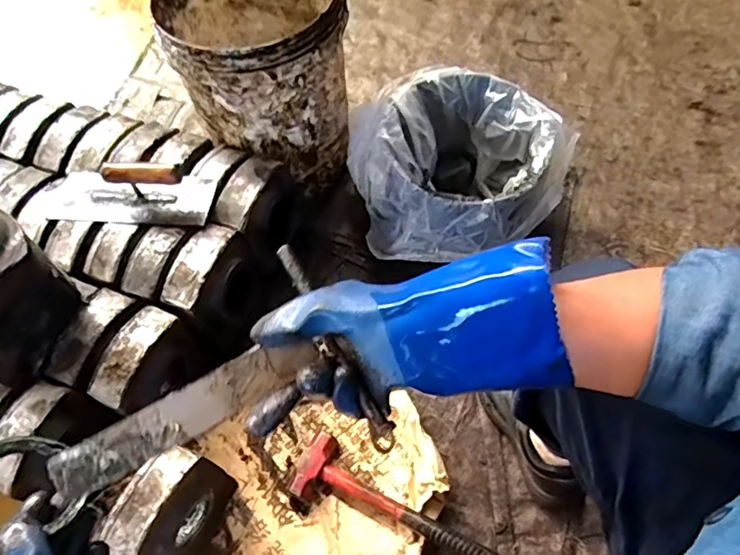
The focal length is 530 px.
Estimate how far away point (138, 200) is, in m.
0.795
